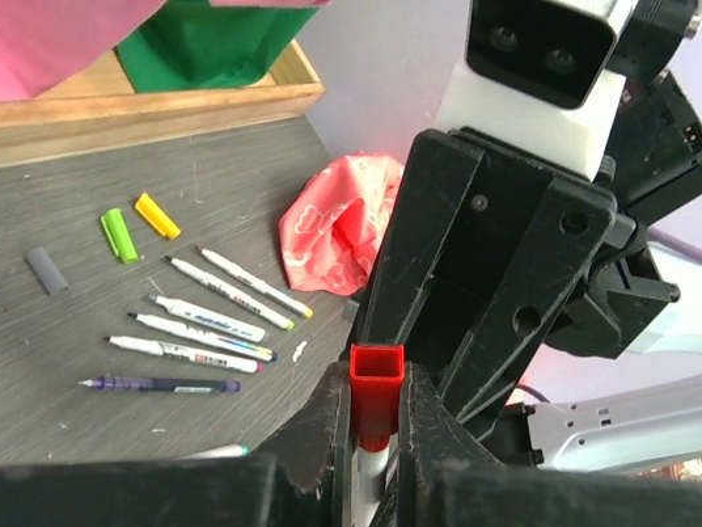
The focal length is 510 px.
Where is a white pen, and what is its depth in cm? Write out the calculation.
Location: (204, 278)
Edges: (166, 256), (292, 326)
Apparent span = √((292 - 166)² + (326 - 256)²) = 144 px
Real span ≈ 13.2 cm
Depth = focal length × real span / apparent span = 510 × 13.2 / 144 = 46.8 cm
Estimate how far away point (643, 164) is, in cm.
22.0
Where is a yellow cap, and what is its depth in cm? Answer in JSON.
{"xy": [149, 210], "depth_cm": 41.3}
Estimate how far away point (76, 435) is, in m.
0.309
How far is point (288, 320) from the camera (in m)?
0.493
